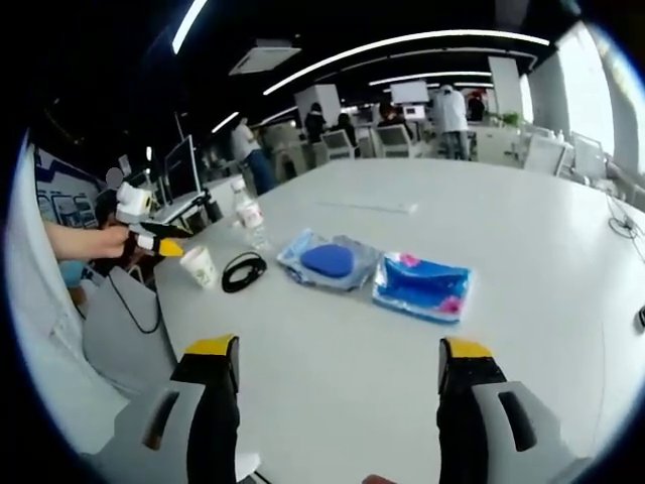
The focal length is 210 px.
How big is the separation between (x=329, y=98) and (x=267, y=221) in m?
4.870

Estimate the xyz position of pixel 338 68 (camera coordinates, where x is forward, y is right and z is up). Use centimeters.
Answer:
(375.1, 8.8, 423.4)

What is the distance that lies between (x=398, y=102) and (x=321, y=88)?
7.556ft

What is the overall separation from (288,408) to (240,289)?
26.2 centimetres

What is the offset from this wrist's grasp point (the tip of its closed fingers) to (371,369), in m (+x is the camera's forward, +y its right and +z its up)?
(0.084, 0.031, -0.085)

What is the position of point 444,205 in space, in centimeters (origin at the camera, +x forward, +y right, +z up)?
(49.3, 28.6, 10.6)

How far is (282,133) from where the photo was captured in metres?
4.440

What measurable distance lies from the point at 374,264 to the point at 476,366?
27.7cm

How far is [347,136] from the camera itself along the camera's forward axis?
9.593ft

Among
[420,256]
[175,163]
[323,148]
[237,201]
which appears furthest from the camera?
[323,148]

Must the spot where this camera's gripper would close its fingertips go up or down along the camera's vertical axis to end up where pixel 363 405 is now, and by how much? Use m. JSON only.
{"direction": "down", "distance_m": 0.112}

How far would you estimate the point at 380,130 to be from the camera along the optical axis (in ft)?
7.930

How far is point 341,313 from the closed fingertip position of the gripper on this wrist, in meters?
0.172

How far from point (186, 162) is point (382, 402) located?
3.077 feet

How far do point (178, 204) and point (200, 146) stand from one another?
458.3 cm

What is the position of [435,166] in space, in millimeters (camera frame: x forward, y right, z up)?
(793, 434, 339)

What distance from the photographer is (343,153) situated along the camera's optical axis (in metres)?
3.110

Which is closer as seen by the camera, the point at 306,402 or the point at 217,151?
the point at 306,402

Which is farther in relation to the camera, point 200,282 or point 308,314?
point 200,282

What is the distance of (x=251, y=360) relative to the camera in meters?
0.250

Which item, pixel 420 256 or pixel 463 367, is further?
pixel 420 256

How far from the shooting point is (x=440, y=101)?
6.580ft

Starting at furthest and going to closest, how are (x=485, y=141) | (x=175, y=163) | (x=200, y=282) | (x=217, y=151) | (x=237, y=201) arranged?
1. (x=217, y=151)
2. (x=485, y=141)
3. (x=175, y=163)
4. (x=237, y=201)
5. (x=200, y=282)

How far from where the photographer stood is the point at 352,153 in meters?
3.091

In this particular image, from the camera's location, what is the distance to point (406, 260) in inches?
13.27

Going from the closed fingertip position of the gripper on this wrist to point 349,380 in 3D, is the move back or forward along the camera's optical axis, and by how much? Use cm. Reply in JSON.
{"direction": "forward", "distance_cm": 7.8}

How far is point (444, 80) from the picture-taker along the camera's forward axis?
321.6cm
